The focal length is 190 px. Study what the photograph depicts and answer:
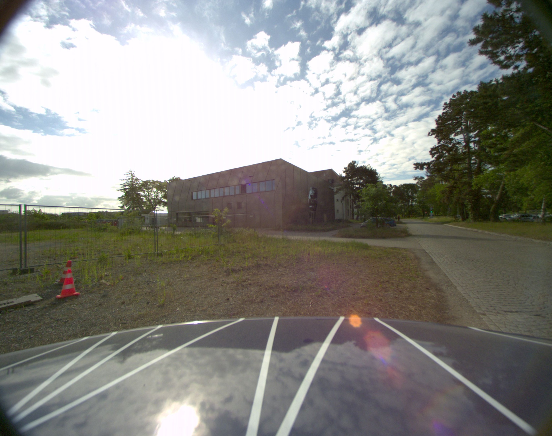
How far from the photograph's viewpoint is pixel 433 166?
27907mm

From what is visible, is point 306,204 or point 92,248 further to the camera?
point 306,204

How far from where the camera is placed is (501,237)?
1325cm

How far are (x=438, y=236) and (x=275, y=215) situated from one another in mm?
18847

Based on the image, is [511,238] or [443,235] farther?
[443,235]

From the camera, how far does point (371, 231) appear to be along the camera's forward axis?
587 inches

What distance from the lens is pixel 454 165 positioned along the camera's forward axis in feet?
95.7

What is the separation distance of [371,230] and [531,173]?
32.6ft

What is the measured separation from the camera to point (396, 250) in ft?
31.5

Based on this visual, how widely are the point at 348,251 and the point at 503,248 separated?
23.6 ft

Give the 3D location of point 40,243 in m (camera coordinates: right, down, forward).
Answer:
(-18.71, 1.81, 15.31)

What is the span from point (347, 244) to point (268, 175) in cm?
2102

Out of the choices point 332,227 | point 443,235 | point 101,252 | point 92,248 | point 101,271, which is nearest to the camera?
point 101,271

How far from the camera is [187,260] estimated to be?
785 cm

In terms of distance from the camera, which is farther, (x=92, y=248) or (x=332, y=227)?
(x=332, y=227)

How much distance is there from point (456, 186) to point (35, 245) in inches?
1920

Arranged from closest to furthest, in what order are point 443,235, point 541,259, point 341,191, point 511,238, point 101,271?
1. point 101,271
2. point 541,259
3. point 511,238
4. point 443,235
5. point 341,191

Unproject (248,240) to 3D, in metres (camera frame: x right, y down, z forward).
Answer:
(-1.95, 1.41, 13.22)

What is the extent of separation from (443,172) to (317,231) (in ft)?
82.2

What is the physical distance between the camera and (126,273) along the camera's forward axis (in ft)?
19.4

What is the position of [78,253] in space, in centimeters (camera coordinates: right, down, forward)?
(-943, 158, 919)

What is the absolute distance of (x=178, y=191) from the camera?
136 feet

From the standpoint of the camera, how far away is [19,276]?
5.35 m
